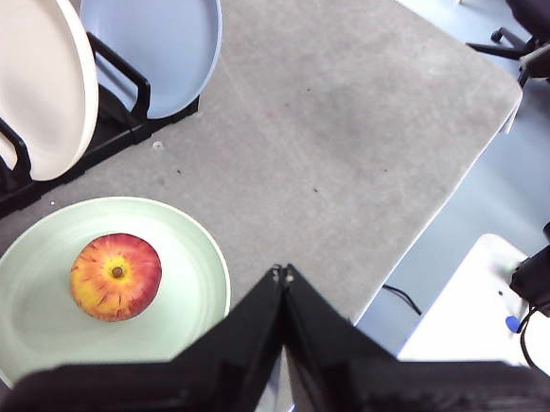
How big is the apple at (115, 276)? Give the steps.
Real span ≈ 6.9 cm
Endpoints: (115, 233), (115, 320)
Span in the image = 320 - 233 = 87 px
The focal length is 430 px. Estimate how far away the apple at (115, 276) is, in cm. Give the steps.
Depth = focal length * real span / span in the image = 430 * 6.9 / 87 = 34.1 cm
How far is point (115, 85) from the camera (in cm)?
51.7
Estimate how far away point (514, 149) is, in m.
2.114
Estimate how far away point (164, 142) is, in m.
0.514
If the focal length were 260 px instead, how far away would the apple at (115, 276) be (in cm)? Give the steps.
Depth = focal length * real span / span in the image = 260 * 6.9 / 87 = 20.6 cm
